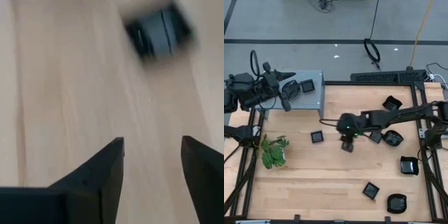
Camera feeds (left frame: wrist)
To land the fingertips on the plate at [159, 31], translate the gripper 0.7 inches right, 2.1 inches up and 5.1 inches forward.
